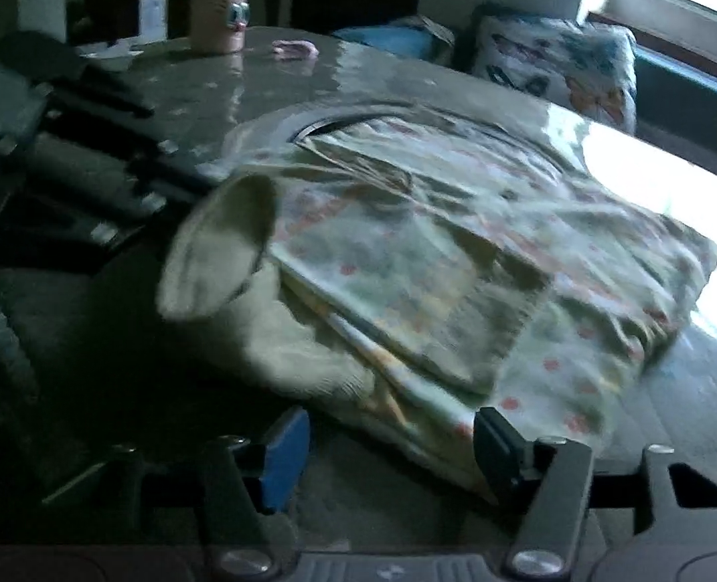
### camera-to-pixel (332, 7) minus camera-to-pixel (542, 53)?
Pixel (332, 7) sits 1.09 meters further back.

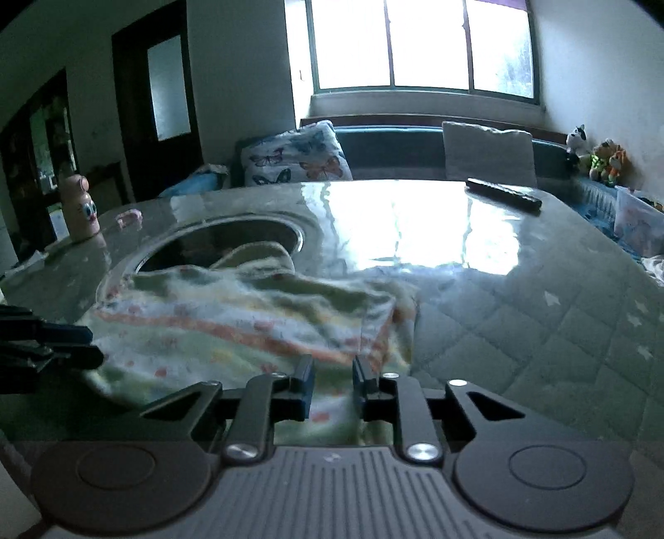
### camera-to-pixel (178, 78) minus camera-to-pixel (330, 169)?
Pixel (178, 78) sits 0.37 meters further back.

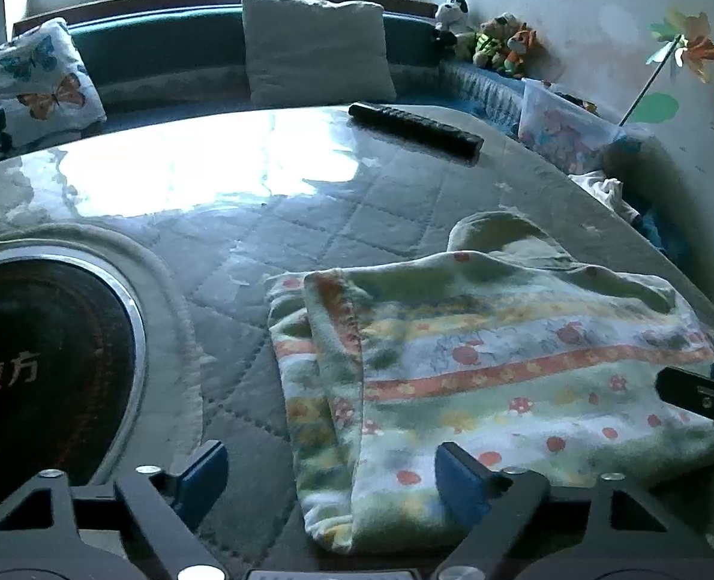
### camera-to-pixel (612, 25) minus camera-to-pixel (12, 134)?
Pixel (612, 25) sits 0.21 meters further back.

